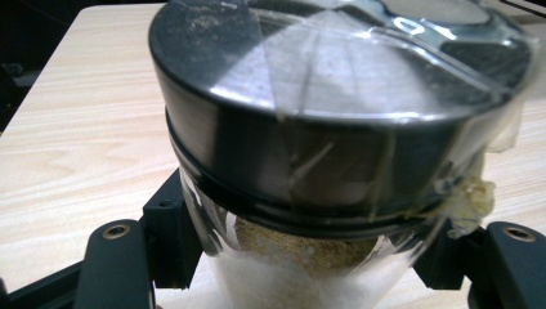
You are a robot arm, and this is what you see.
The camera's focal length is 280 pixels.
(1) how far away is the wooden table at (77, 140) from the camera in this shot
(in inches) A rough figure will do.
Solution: 9 in.
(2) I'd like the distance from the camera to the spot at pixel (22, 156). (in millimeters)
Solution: 204 mm.
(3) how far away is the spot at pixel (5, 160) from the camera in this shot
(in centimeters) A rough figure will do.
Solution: 20 cm.
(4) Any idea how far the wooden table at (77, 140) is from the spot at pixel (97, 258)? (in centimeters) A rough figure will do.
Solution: 20 cm.
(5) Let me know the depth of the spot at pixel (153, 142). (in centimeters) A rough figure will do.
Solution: 22 cm.
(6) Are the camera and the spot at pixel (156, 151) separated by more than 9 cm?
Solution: Yes.
